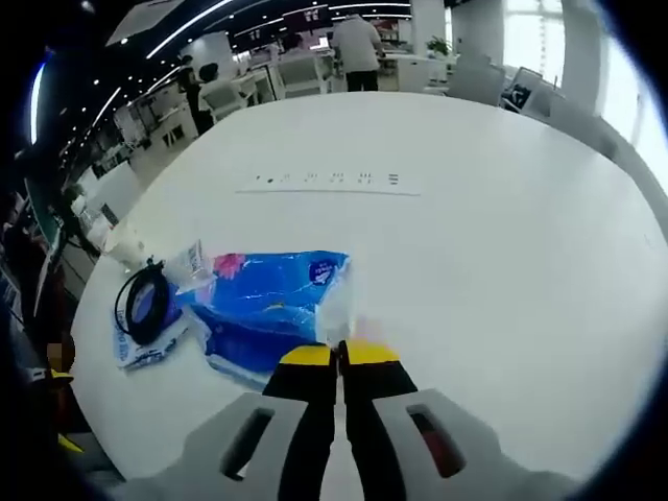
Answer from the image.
Camera distance of point [472, 399]? Round it. Maybe 12 centimetres.
Point [277, 139] farther than point [334, 330] by? Round it. Just about 35 centimetres.
Quick one: point [484, 114] nearer the lens than point [255, 192]? (yes/no) no
Could you estimate how far point [321, 160] is from the camera? Round it. Somewhere near 36 centimetres.
Is the separation between point [452, 143] and the camera under 50 centimetres? (yes/no) yes
From point [472, 399], how far is point [277, 139]? Round it. Estimated: 56 centimetres.
